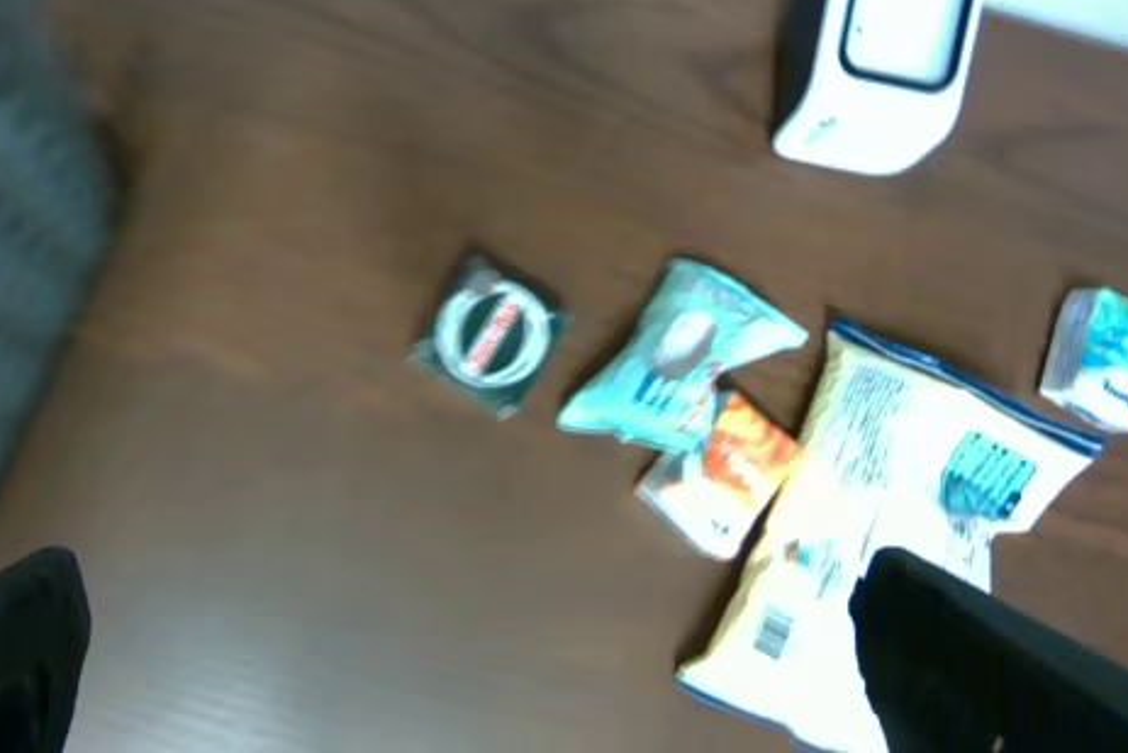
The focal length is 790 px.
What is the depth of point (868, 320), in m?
0.469
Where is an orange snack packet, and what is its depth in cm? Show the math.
Location: (710, 486)
Opposite edges: (678, 527), (775, 424)
Span in pixels = sqrt((775 - 678)**2 + (527 - 424)**2) = 141 px
Real span ~ 7.5 cm
Depth = focal length * real span / span in pixels = 790 * 7.5 / 141 = 42.0 cm
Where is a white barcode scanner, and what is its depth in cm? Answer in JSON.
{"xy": [888, 1], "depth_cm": 42.3}
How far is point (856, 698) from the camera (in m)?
0.360
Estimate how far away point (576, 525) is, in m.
0.422
